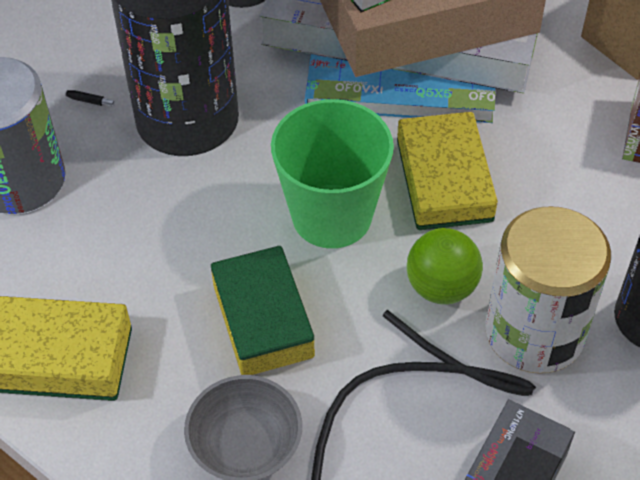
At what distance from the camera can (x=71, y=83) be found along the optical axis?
3.449ft

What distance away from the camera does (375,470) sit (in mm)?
834

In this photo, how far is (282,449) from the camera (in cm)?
83.4

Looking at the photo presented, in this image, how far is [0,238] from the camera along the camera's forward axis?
95.4 cm

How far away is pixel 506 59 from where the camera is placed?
0.994 meters

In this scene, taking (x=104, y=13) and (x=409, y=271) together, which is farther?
(x=104, y=13)

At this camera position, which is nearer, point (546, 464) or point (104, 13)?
point (546, 464)

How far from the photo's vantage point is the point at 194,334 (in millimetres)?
900

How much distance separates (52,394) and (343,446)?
212 mm

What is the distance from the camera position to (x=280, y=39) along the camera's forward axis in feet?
3.427

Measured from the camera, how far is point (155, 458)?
2.759ft

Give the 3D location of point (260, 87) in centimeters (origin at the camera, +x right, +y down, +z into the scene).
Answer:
(-5.2, -13.2, 104.7)

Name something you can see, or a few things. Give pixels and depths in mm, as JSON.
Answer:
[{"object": "bowl", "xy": [243, 428], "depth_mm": 849}, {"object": "sponge", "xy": [446, 171], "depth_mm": 956}]

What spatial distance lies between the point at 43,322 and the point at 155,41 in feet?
0.728

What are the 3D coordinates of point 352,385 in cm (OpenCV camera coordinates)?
(2.3, 10.4, 86.6)

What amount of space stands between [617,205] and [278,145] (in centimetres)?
28.0

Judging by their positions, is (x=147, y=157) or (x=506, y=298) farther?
(x=147, y=157)

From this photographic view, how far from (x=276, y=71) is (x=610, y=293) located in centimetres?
34.9
